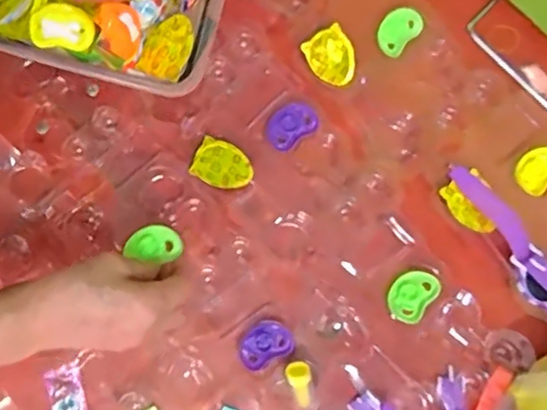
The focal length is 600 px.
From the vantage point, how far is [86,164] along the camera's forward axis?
51.1 centimetres

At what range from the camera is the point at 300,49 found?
54.4 cm

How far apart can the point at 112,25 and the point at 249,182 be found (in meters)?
0.186

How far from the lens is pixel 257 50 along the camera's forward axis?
1.794 feet

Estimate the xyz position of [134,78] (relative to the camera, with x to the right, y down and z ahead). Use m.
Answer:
(-0.100, -0.092, 0.422)

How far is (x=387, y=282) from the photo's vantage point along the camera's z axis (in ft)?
1.792

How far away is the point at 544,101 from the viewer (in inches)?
23.63

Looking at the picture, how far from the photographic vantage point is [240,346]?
0.524 metres

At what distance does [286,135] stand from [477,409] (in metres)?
0.273

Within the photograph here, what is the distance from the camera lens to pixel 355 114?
0.558 m

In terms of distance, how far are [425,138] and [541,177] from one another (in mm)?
106

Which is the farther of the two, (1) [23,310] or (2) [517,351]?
(2) [517,351]

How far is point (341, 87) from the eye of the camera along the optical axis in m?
0.559

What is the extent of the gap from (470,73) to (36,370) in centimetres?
46.0

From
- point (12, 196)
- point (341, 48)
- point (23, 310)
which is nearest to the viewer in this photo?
point (23, 310)

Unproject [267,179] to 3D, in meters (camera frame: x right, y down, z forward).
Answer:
(-0.007, -0.023, 0.553)

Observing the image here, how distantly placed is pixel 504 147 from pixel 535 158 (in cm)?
2.9

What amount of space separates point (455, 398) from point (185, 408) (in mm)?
227

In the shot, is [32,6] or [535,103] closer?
[32,6]

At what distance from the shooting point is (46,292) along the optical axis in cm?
36.7

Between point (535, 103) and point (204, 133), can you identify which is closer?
point (204, 133)

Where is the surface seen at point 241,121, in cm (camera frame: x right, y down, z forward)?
(-3.0, -7.6, 54.8)

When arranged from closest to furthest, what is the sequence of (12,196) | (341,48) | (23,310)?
(23,310), (12,196), (341,48)
